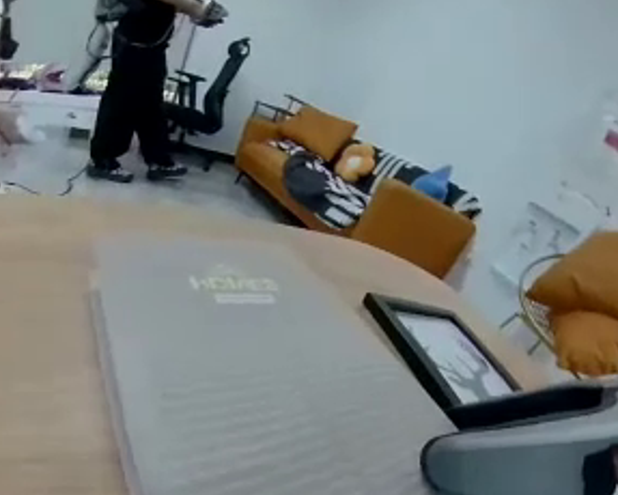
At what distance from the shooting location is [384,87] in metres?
2.78

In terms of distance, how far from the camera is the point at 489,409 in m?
0.17

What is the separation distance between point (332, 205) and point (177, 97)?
235.5 centimetres

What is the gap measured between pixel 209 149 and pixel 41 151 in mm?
1869

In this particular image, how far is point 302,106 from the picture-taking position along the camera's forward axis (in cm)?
325.9

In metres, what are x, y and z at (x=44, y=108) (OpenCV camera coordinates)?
(-2.356, -1.509, 2.600)

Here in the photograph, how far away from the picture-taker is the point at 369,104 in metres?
2.90

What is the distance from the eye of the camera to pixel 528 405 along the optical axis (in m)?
0.17

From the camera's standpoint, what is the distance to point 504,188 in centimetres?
181.8

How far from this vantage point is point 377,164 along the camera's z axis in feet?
8.49

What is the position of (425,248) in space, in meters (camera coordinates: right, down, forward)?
(0.618, -0.012, 1.786)

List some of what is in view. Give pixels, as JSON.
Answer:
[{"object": "person", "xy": [143, 29]}]

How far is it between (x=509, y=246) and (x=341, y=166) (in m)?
1.47

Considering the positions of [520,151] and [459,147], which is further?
[459,147]

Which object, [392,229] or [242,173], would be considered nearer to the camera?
[392,229]

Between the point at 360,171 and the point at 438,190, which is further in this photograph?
the point at 360,171

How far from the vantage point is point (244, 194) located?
9.302 feet

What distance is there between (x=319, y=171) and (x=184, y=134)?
1802mm
